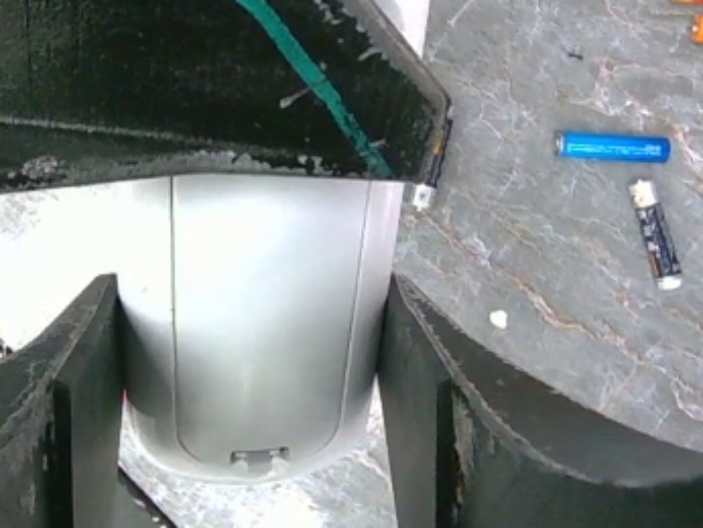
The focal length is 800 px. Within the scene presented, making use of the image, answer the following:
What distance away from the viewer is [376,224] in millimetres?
117

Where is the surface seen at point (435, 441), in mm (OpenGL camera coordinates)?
(10, -21, -99)

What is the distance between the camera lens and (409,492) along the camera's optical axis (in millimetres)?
117

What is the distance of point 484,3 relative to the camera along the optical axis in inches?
12.86

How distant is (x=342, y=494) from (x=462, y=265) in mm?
103

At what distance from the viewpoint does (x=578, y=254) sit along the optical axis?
327 millimetres

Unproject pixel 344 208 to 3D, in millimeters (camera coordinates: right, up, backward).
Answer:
(-1, 8, -113)

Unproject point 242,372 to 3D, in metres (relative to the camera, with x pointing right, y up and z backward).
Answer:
(-0.017, -0.017, -0.124)

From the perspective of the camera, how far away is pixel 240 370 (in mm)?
124

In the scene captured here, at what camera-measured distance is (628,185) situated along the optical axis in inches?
12.90

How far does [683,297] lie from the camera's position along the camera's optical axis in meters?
0.328

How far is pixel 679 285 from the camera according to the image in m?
0.327

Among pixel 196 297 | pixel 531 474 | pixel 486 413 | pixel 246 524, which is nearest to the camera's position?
pixel 531 474

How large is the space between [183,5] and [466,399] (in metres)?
0.053

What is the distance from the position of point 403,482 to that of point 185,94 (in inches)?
2.68

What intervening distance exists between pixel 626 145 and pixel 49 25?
27.7 centimetres

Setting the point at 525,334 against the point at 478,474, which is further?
the point at 525,334

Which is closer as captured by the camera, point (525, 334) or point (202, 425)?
point (202, 425)

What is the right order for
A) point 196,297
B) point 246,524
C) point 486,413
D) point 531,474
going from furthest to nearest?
1. point 246,524
2. point 196,297
3. point 486,413
4. point 531,474

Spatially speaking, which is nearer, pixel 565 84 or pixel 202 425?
pixel 202 425

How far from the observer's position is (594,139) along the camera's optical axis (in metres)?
0.318

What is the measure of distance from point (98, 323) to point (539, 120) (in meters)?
0.248

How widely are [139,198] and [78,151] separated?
22mm
